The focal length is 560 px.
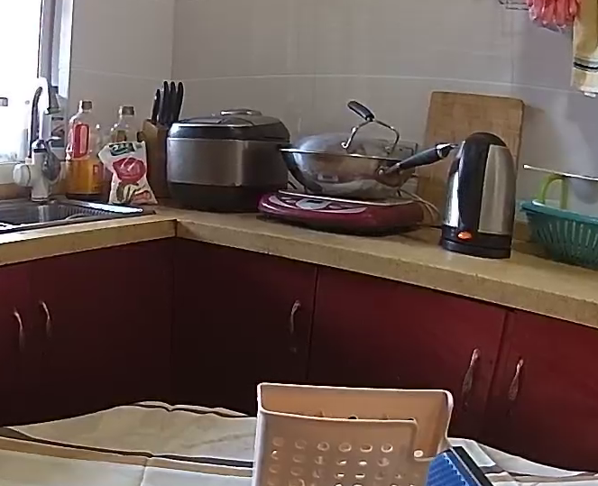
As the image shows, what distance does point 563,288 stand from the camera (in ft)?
2.735

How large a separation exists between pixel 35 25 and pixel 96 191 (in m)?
0.638

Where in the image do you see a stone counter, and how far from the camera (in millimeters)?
(470, 269), 912 millimeters

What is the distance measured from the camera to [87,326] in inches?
39.81

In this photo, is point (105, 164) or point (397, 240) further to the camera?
point (105, 164)

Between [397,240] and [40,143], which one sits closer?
[397,240]

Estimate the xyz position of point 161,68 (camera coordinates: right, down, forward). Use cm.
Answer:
(-46.7, -63.2, 187.4)

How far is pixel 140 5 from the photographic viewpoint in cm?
174.4

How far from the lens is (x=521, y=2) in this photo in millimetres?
1283

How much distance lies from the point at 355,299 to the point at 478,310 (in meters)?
0.227

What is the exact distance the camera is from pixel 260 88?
173.0 cm

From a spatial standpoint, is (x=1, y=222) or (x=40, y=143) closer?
(x=1, y=222)

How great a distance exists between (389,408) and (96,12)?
1.582 metres

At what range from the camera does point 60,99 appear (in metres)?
1.546

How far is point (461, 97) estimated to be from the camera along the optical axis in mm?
1389

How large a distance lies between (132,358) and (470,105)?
103.5cm

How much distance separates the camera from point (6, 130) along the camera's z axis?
146.7 cm

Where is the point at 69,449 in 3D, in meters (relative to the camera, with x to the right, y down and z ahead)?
(-0.264, 0.241, 0.579)

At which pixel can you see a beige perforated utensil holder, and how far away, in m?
(345, 473), 0.454 m
